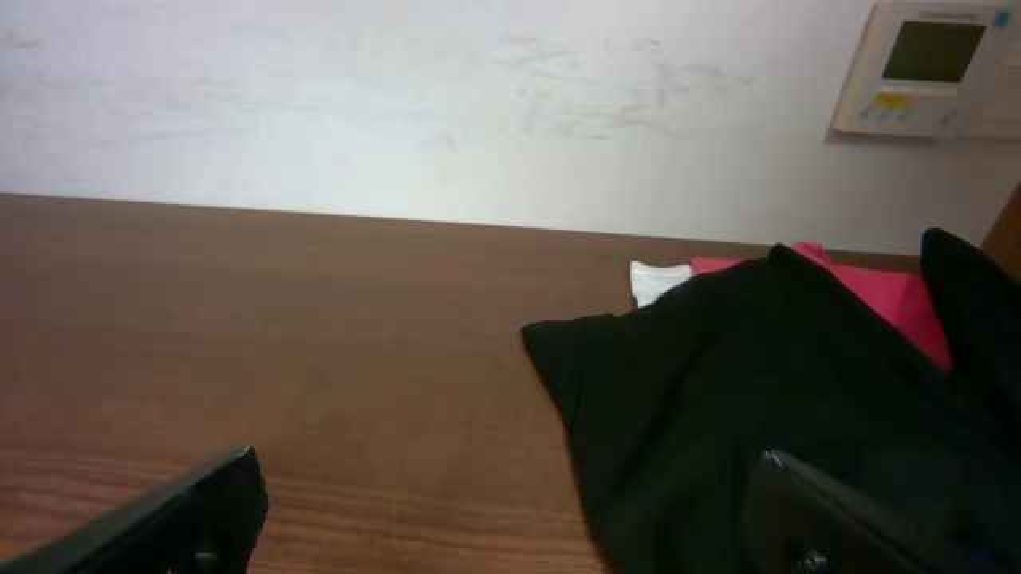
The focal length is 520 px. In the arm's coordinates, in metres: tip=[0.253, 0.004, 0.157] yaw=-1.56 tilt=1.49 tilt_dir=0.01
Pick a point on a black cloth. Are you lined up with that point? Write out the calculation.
Black cloth: at (766, 397)
Going straight down, the gripper lands: below the image
Gap right in the image ≈ 0.185 m
Gap up in the image ≈ 0.206 m
Image right, in the arm's axes = (cos(yaw), sin(yaw)) = (cos(-1.56), sin(-1.56)) = (0.011, -1.000)
Image up, in the arm's axes = (-sin(yaw), cos(yaw)) = (1.000, 0.011)
Move = gap right × image right + gap up × image up = 0.185 × (0.011, -1.000) + 0.206 × (1.000, 0.011) = (0.208, -0.183) m
New position = tip + move = (0.253, 0.004) + (0.208, -0.183) = (0.461, -0.179) m
Length of the move = √(0.208² + (-0.183)²) = 0.277 m
Lined up (within 0.02 m)? 0.277 ≥ 0.02, so no
